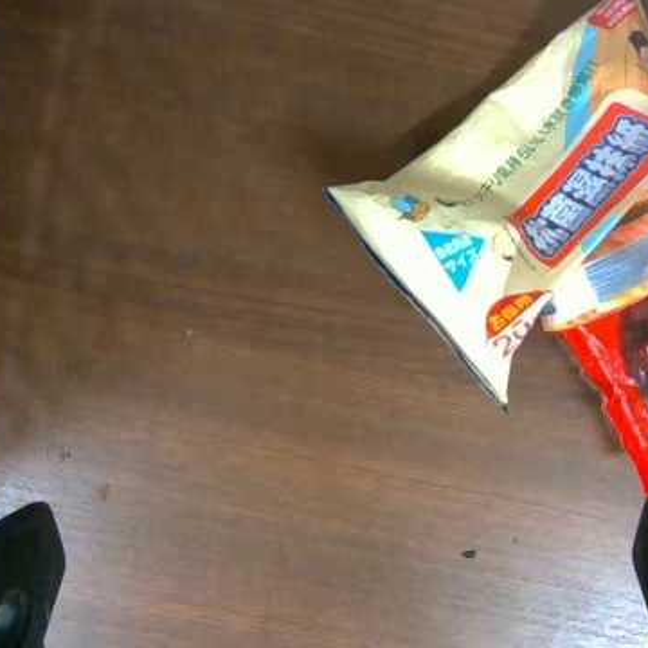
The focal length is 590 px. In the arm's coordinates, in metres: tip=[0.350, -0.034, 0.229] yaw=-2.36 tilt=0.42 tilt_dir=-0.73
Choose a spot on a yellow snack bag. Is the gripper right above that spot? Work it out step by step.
Yellow snack bag: at (605, 141)
Where the gripper would land: (361, 372)
Gap right in the picture: about 0.117 m
Gap up in the picture: about 0.118 m
Picture right, in the arm's axes = (cos(yaw), sin(yaw)) = (cos(-2.36), sin(-2.36)) = (-0.710, -0.704)
Picture up, in the arm's axes = (-sin(yaw), cos(yaw)) = (0.704, -0.710)
Move = gap right * picture right + gap up * picture up = 0.117 * (-0.710, -0.704) + 0.118 * (0.704, -0.710) = (0.000, -0.166) m
New position = tip + move = (0.350, -0.034) + (0.000, -0.166) = (0.350, -0.200) m
Length of the move = sqrt(0.000^2 + (-0.166)^2) = 0.166 m
Lined up (within 0.02 m)? 0.166 >= 0.02, so no
